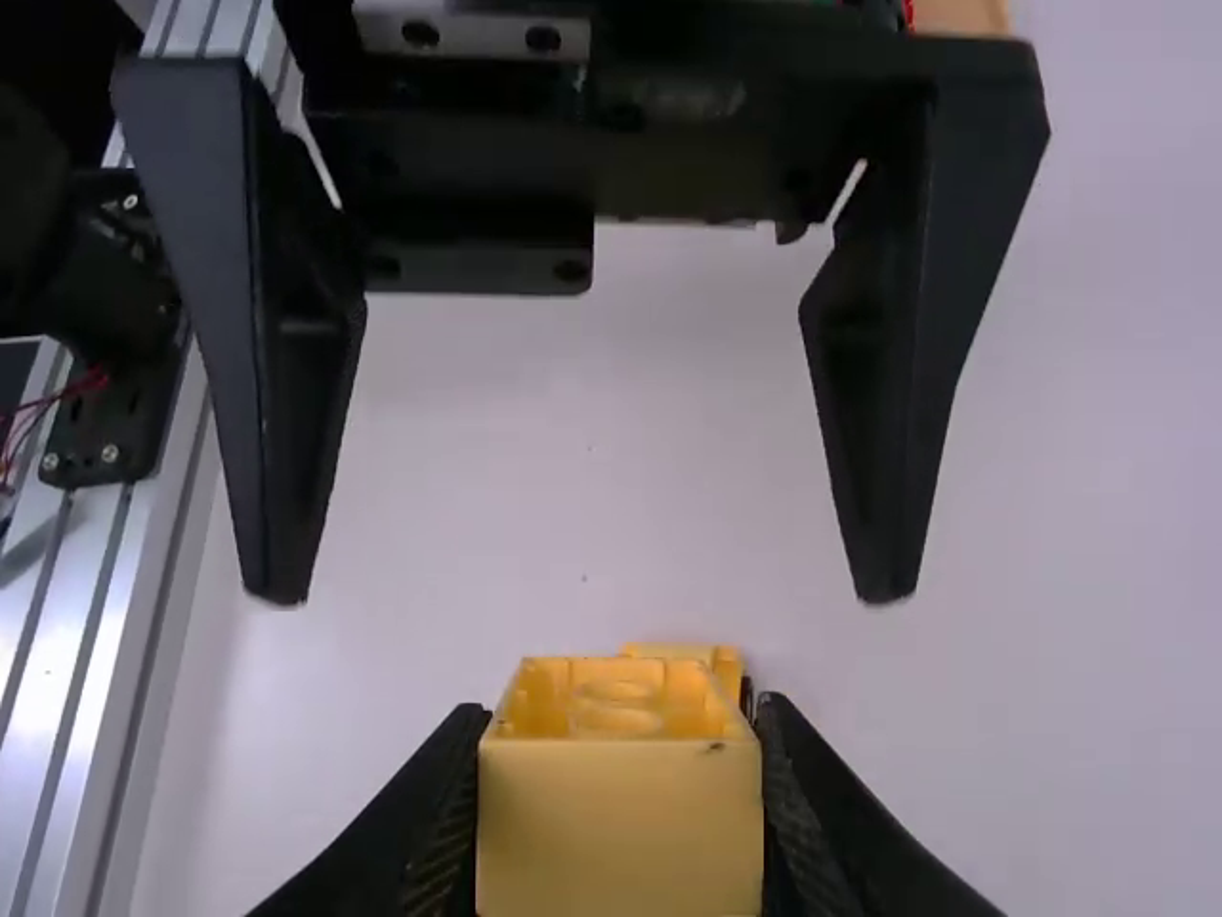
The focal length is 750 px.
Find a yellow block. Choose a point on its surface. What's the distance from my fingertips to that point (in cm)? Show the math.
Where the fingertips would meet: at (618, 742), depth: about 9.5 cm
Yellow block: at (621, 807), depth: about 8.0 cm
Forward = object depth - fingertip depth = 8.0 - 9.5 = -1.5 cm
Right of the fingertips: about 0.0 cm
Down from the fingertips: about 0.2 cm
Total distance = sqrt(forward^2 + right^2 + down^2) = sqrt((-1.5)^2 + 0.0^2 + 0.2^2) = 1.5 cm
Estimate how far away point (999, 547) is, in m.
0.316
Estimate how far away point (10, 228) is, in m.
0.323
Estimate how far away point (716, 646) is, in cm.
31.4
